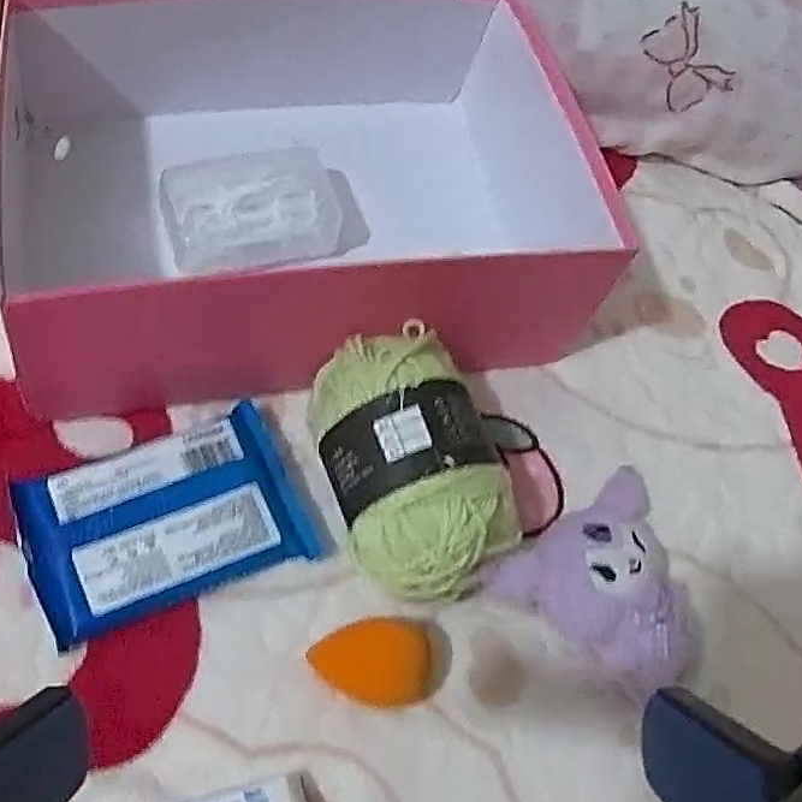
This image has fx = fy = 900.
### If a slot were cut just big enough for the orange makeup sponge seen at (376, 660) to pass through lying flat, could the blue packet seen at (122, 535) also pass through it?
no

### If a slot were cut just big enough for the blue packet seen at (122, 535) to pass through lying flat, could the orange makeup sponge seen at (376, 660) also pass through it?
yes

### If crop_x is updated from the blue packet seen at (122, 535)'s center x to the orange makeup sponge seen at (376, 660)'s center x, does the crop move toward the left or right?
right

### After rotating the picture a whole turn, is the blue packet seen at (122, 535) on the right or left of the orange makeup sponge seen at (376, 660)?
left

